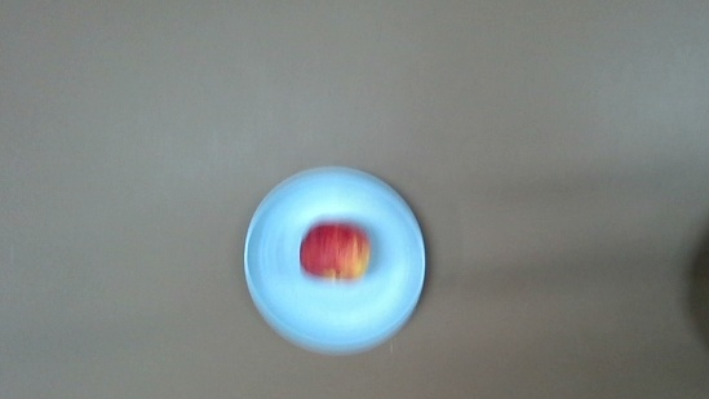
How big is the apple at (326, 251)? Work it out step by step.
Physical span ≈ 7.0 cm
Edges: (300, 251), (369, 251)
Span in pixels = 369 - 300 = 69 px
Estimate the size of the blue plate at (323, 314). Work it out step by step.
Physical span ≈ 20.9 cm
Edges: (334, 167), (334, 353)
Span in pixels = 353 - 167 = 186 px
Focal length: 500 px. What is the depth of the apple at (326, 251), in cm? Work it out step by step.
Depth = focal length * physical span / span in pixels = 500 * 7.0 / 69 = 50.7 cm
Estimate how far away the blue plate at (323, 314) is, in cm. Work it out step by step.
Depth = focal length * physical span / span in pixels = 500 * 20.9 / 186 = 56.2 cm
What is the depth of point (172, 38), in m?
0.53
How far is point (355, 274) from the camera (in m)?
0.51
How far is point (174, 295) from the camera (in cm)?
58.5
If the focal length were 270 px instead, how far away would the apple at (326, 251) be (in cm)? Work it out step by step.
Depth = focal length * physical span / span in pixels = 270 * 7.0 / 69 = 27.4 cm
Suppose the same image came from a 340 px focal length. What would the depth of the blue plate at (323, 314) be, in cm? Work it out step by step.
Depth = focal length * physical span / span in pixels = 340 * 20.9 / 186 = 38.2 cm
